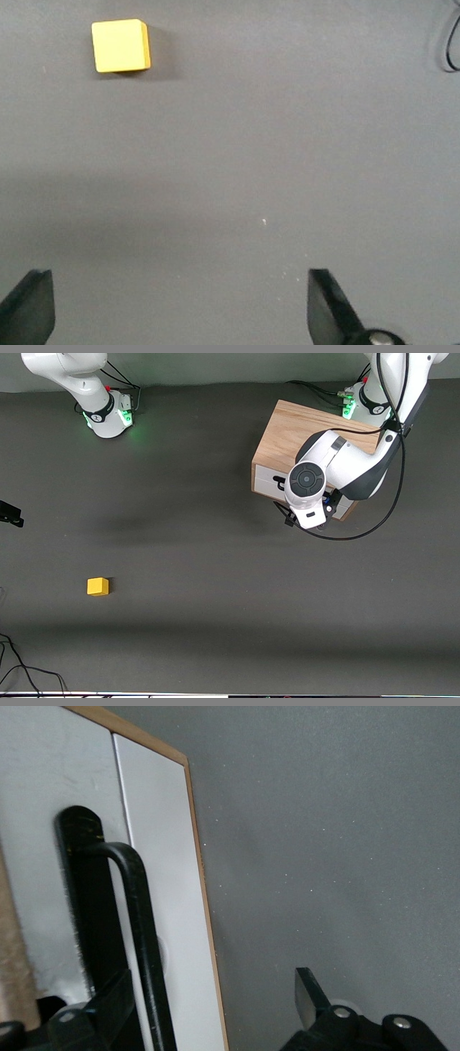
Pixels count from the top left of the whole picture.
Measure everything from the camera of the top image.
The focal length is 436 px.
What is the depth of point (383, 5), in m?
0.48
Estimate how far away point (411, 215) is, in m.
0.51
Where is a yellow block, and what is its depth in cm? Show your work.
Pixel: (118, 44)
Opposite edges: (119, 19), (123, 72)
Apparent span = √((123 − 119)² + (72 − 19)²) = 53 px
Physical span ≈ 5.3 cm
Depth = focal length × physical span ÷ apparent span = 436 × 5.3 ÷ 53 = 43.6 cm
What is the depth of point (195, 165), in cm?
50.8
